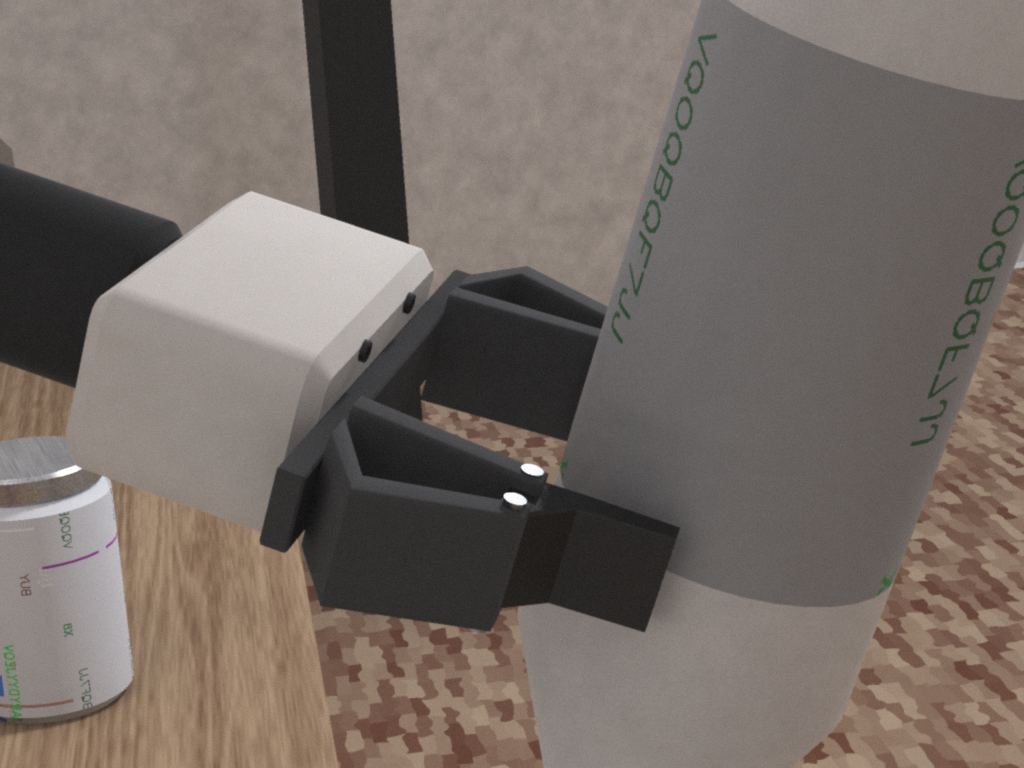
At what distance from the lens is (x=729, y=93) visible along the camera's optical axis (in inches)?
15.90

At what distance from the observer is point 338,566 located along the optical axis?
1.327 ft

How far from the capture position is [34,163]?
14.959ft

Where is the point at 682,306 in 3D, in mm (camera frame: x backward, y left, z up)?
(-417, -33, 15)

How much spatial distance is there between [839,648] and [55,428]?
127.7 centimetres

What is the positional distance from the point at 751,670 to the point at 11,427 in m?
1.300

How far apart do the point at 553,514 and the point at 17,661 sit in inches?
28.88

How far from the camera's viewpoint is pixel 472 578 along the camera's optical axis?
0.410 metres

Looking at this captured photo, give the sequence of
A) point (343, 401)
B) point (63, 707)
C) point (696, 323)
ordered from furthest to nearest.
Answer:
point (63, 707) → point (343, 401) → point (696, 323)

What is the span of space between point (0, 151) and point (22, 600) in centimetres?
63.1

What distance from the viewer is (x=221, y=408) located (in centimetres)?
43.2

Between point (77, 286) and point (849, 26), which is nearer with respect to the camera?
point (849, 26)

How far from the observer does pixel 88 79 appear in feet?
15.010

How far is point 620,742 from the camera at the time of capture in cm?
44.9

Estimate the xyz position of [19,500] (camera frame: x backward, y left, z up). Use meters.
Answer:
(-1.074, 0.247, -0.059)

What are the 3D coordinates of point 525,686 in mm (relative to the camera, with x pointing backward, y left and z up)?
(-3278, -21, -464)

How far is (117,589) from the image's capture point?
3.676 feet

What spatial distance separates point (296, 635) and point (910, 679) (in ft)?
7.077

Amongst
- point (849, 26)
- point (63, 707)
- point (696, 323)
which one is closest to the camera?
point (849, 26)

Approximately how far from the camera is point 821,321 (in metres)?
0.405

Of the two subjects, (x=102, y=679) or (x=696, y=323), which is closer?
(x=696, y=323)

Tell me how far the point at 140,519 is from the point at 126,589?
133mm

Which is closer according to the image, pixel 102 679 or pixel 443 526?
pixel 443 526
